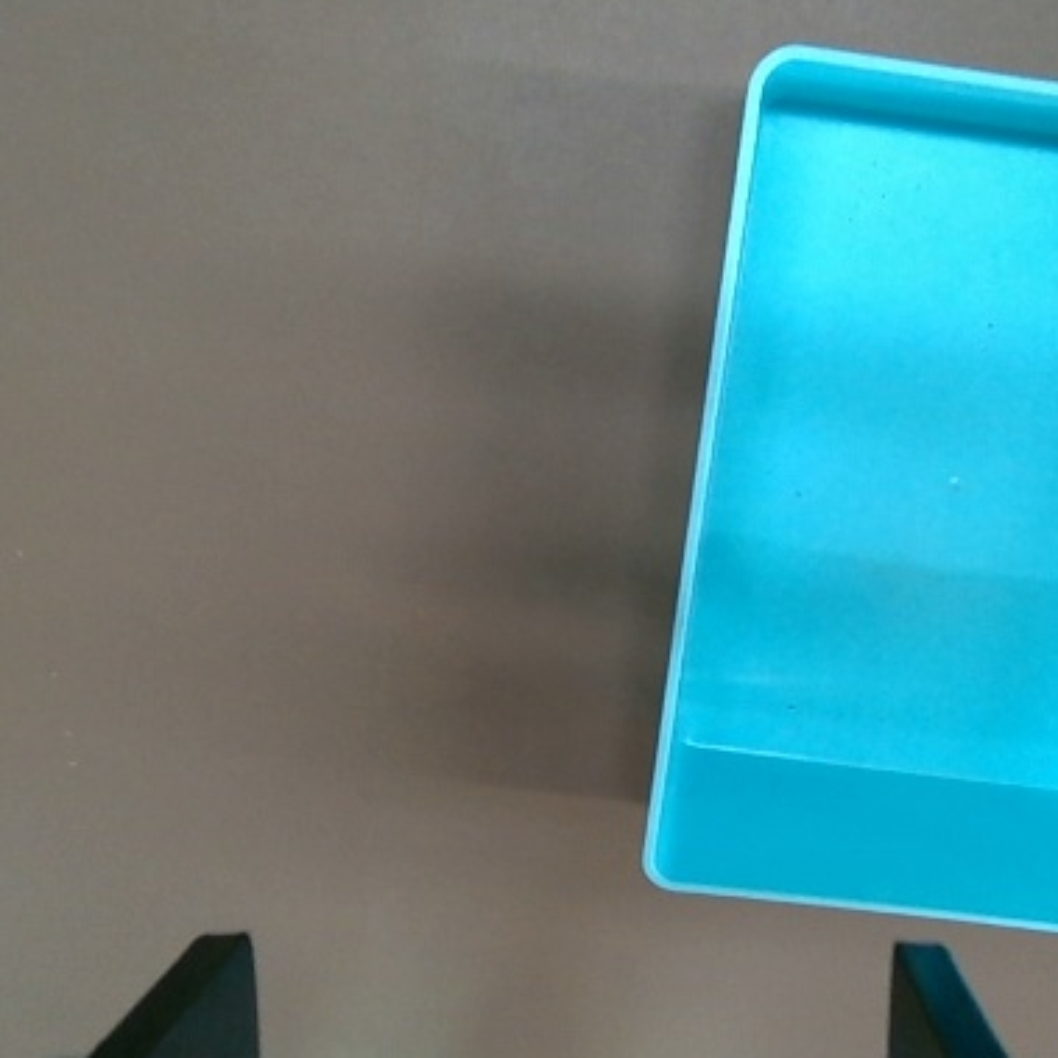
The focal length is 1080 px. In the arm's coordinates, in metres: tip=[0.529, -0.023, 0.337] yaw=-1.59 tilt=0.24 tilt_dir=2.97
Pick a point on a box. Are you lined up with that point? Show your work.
Box: pixel (1039, 501)
Spot straight below the gripper: (649, 444)
Offset right in the image ≈ 0.178 m
Offset up in the image ≈ -0.028 m
Image right, in the arm's axes = (cos(yaw), sin(yaw)) = (cos(-1.59), sin(-1.59)) = (-0.019, -1.000)
Image up, in the arm's axes = (-sin(yaw), cos(yaw)) = (1.000, -0.019)
Move = offset right * image right + offset up * image up = 0.178 * (-0.019, -1.000) + (-0.028) * (1.000, -0.019) = (-0.031, -0.177) m
Target = tip + move = (0.529, -0.023) + (-0.031, -0.177) = (0.498, -0.200) m
Distance to move = sqrt((-0.031)^2 + (-0.177)^2) = 0.180 m
Lined up (within 0.02 m)? 0.180 >= 0.02, so no
